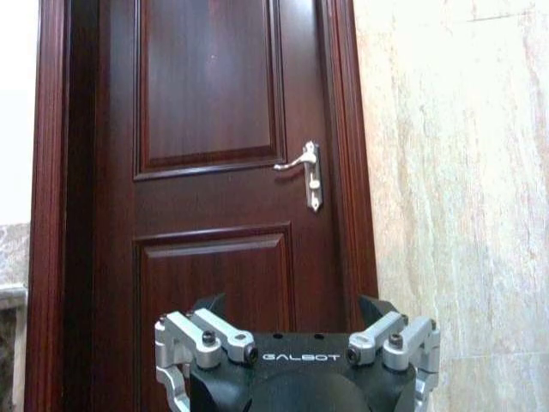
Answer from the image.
<question>How far does the camera sit from the spot at pixel (144,115), in inches? Digits only.</question>
<answer>32.9</answer>
<question>If you stretched a string from the spot at pixel (187,190) straight to the spot at pixel (243,194), how long would it be, in inches? Digits only.</question>
<answer>6.4</answer>
<question>i need the depth for the spot at pixel (187,190)
Report lengths in inches. Digits only.</question>
<answer>31.7</answer>
<question>The spot at pixel (19,395) and the spot at pixel (328,280): distance, in inches? Digits only.</question>
<answer>30.9</answer>
<question>From this vantage point, how far off is the spot at pixel (9,217), in inches? Digits only.</question>
<answer>27.9</answer>
<question>What depth does the camera see the spot at pixel (328,280) at, in inches? Digits only.</question>
<answer>29.7</answer>
<question>Please determine how far apart the spot at pixel (120,227) and the spot at pixel (9,217) are. Report lengths in inches. Digits only.</question>
<answer>9.9</answer>
